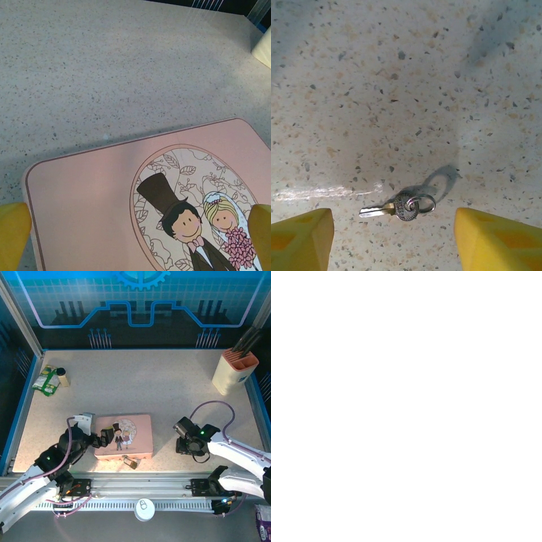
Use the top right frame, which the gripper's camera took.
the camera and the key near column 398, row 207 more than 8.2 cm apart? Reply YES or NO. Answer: YES
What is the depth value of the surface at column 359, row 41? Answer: 10.3 cm
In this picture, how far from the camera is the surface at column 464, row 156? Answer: 11.7 cm
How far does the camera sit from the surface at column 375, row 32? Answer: 10.3 cm
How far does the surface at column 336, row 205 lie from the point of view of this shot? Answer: 12.3 cm
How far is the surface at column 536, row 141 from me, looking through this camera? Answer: 11.5 cm
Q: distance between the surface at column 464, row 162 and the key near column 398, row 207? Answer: 4.3 cm
